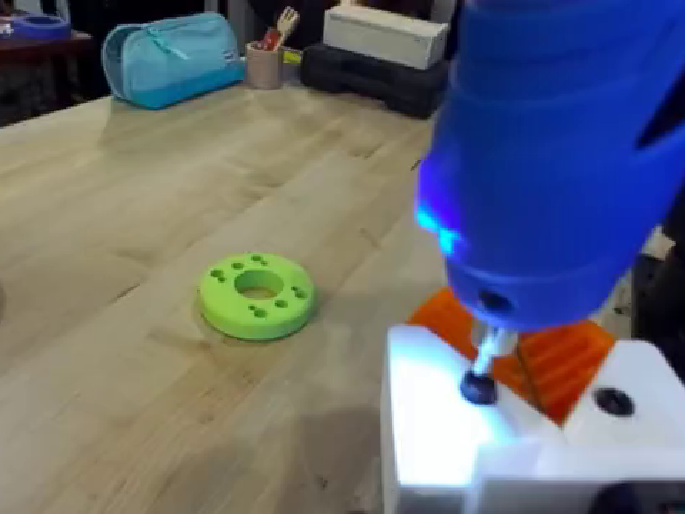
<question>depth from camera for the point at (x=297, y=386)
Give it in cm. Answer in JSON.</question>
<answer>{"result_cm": 35.1}</answer>
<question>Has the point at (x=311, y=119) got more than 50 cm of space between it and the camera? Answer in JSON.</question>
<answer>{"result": true}</answer>
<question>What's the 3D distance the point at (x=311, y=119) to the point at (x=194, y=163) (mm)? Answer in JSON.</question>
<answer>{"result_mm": 218}</answer>
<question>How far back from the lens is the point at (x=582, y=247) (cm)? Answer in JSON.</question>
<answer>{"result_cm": 11.0}</answer>
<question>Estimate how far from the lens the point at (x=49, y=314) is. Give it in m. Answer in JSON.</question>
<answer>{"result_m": 0.379}</answer>
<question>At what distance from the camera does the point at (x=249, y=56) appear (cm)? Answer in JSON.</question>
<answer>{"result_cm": 79.8}</answer>
